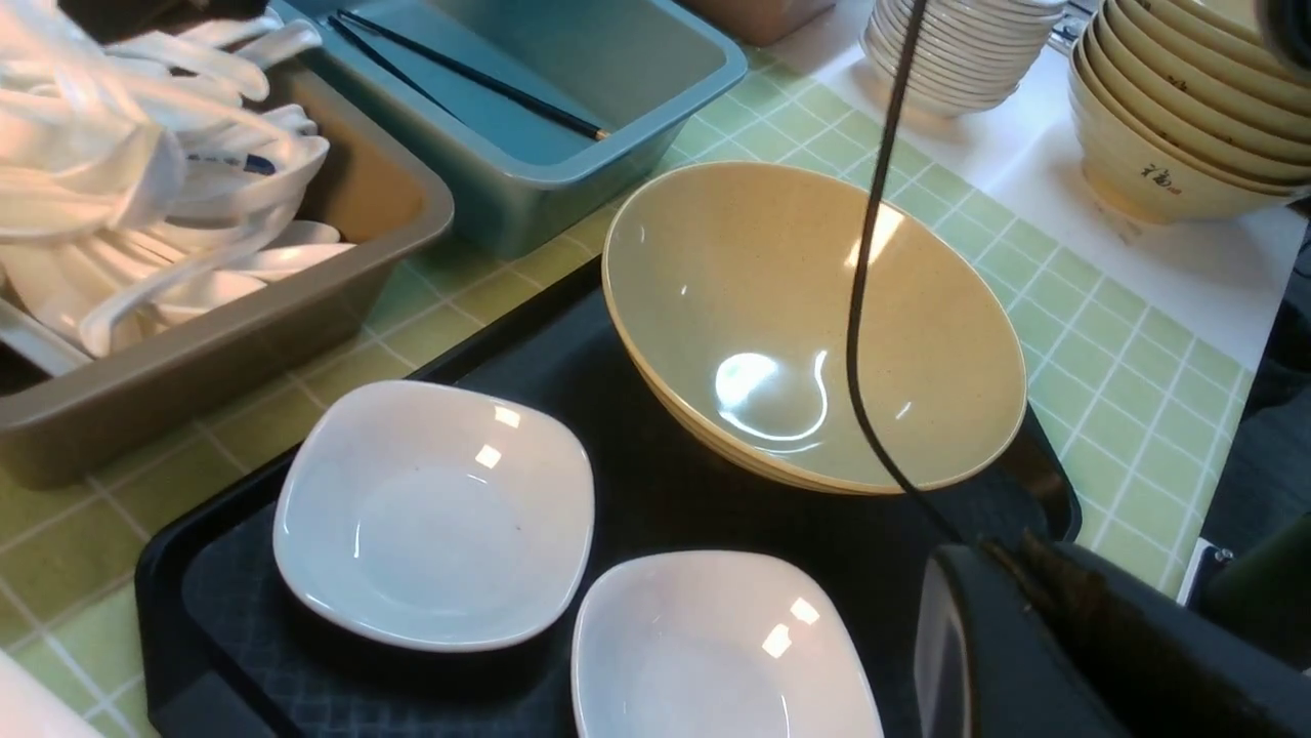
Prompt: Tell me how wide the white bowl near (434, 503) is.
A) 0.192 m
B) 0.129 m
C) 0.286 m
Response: B

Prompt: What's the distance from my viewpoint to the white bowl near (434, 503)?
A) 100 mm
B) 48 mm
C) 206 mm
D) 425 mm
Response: D

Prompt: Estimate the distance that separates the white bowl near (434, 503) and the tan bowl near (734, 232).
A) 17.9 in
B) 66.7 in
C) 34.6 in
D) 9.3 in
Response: D

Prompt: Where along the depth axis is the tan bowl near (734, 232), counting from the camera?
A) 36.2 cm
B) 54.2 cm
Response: B

